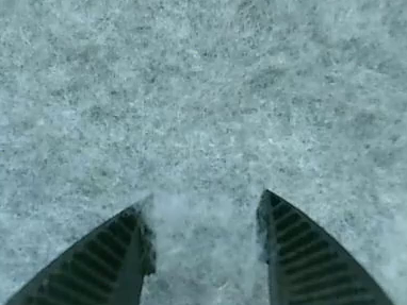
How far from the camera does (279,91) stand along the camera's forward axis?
0.132 metres

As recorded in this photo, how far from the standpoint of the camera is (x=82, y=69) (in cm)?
13.2

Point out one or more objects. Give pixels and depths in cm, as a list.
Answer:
- grey felt table cover (184, 46): 13.2 cm

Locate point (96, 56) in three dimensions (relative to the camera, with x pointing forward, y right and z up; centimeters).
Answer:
(13.2, -3.0, 2.7)

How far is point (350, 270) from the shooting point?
97mm

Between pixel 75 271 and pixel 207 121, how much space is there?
0.180 feet

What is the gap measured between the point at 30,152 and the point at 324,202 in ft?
0.269

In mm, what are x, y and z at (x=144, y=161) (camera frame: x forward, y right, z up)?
(132, -16, -3)

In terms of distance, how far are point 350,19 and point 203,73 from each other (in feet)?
0.138

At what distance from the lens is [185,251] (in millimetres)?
132

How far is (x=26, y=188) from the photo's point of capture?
0.133m

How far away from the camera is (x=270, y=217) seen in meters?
0.118

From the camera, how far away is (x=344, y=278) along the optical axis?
9.5cm

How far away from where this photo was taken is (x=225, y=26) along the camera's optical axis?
0.132 m

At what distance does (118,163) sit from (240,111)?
0.119 ft
